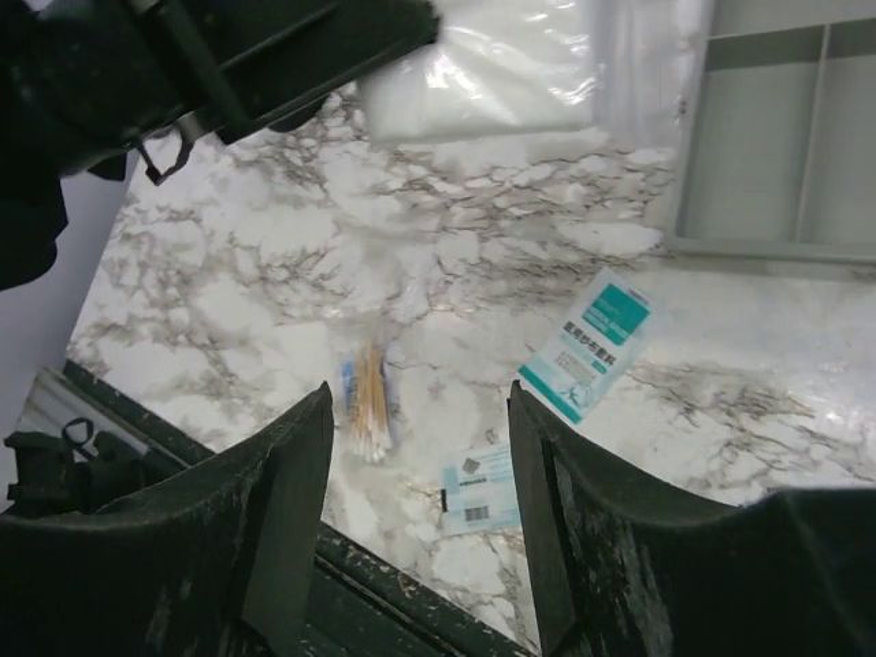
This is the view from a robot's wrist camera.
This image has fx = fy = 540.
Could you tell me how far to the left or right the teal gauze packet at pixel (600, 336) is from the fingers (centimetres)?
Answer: 11.9 to the right
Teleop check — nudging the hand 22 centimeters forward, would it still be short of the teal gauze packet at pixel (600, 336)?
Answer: Nope
